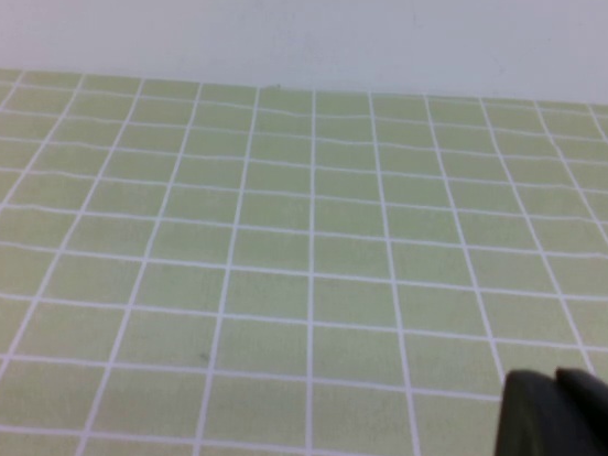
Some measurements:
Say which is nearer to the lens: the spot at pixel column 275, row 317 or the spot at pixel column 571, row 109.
the spot at pixel column 275, row 317
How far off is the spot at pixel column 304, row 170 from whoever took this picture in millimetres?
about 468 mm
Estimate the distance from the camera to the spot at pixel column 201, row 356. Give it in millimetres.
about 324 mm
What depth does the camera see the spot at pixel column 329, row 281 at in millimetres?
about 379 mm
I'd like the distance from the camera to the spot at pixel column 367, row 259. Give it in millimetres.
about 399 mm
